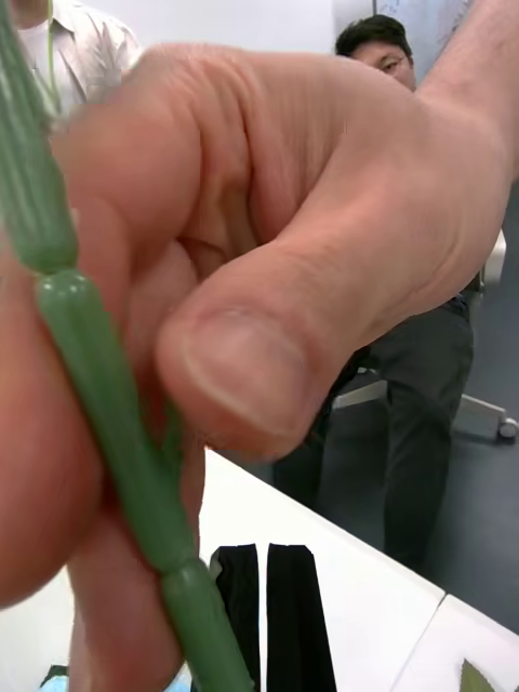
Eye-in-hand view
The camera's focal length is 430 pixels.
Question: Could you check which is nearer to the camera, the spot at pixel (x=341, y=668) or the spot at pixel (x=399, y=341)?
Answer: The spot at pixel (x=341, y=668).

Question: Give me the depth of the spot at pixel (x=306, y=16). In centimeters, please.
Answer: 205.9 cm.

Question: Say which is nearer to the lens: the spot at pixel (x=475, y=521) or the spot at pixel (x=330, y=467).
Answer: The spot at pixel (x=475, y=521).

Question: Estimate depth: the spot at pixel (x=463, y=328). In centimeters, please.
Answer: 111.8 cm.

Question: How far is the spot at pixel (x=103, y=43) from where the picture was taken, in centimeters?
Answer: 117.5 cm.

